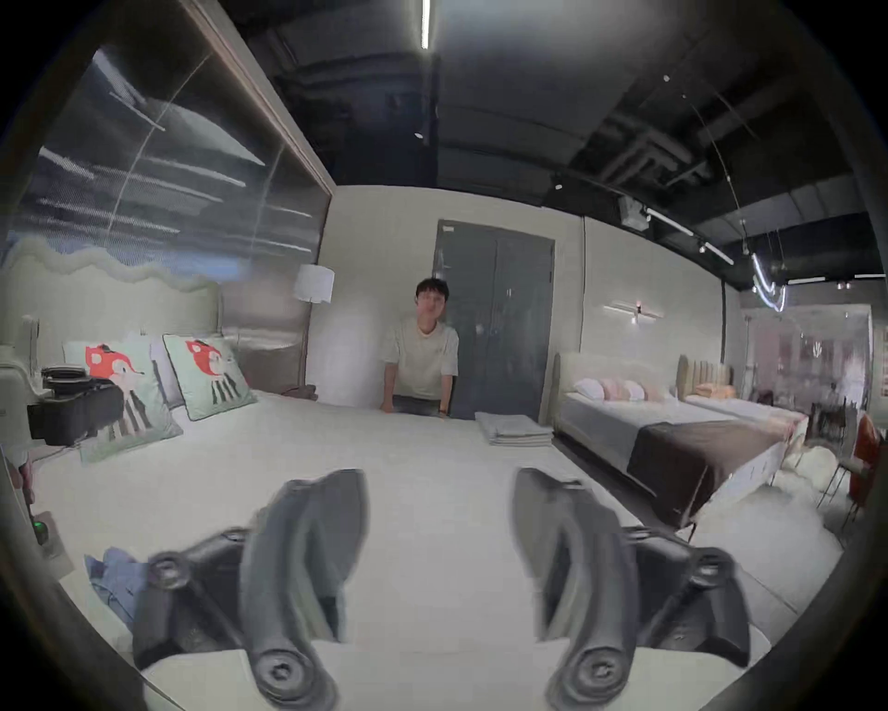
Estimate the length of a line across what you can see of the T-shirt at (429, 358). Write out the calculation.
Physical span: about 43.0 cm
Opposite edges: (382, 352), (457, 363)
Apparent span = sqrt((457 - 382)^2 + (363 - 352)^2) = 76 px
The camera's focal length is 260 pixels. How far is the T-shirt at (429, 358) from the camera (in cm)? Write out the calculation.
Depth = focal length * physical span / apparent span = 260 * 43.0 / 76 = 147.1 cm
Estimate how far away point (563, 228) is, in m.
2.873
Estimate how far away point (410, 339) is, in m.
1.478
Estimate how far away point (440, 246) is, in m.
2.799
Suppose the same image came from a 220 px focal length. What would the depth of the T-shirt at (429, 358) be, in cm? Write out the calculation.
Depth = focal length * physical span / apparent span = 220 * 43.0 / 76 = 124.5 cm
